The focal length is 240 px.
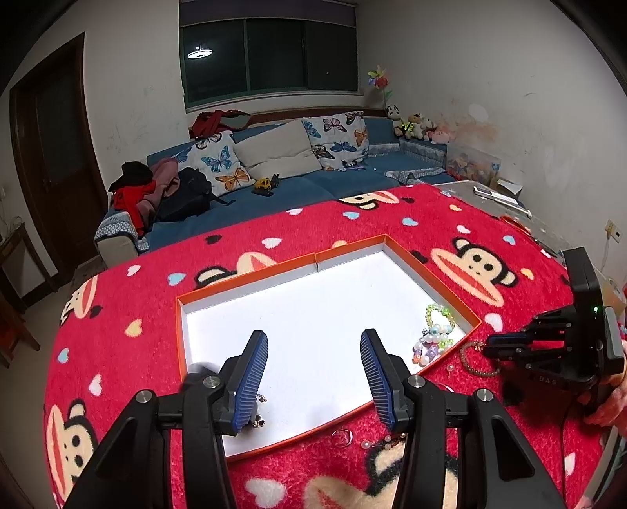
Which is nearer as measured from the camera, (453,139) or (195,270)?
(195,270)

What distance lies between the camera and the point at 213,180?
1377 millimetres

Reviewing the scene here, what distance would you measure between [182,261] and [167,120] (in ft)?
5.482

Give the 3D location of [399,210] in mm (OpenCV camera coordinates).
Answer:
(176, -127, 463)

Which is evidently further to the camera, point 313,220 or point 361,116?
point 361,116

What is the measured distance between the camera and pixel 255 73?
1824 millimetres

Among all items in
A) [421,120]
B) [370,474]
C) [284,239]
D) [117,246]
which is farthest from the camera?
[421,120]

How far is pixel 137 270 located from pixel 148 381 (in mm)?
233

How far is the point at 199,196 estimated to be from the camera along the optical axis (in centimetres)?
116.5

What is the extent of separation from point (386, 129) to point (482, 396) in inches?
98.22

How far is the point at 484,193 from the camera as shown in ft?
1.863

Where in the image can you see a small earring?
(262, 398)

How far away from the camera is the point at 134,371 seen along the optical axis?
0.206 metres

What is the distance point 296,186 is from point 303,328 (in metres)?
1.325

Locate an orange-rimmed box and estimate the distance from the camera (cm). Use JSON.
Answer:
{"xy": [427, 274], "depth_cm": 28.6}

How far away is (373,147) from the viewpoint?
78.36 inches

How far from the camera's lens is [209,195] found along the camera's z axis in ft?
3.914

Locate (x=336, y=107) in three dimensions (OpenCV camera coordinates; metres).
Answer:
(0.244, -1.840, 2.229)

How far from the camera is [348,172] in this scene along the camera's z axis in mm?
1637

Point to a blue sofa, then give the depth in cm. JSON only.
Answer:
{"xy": [306, 176], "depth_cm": 159.2}
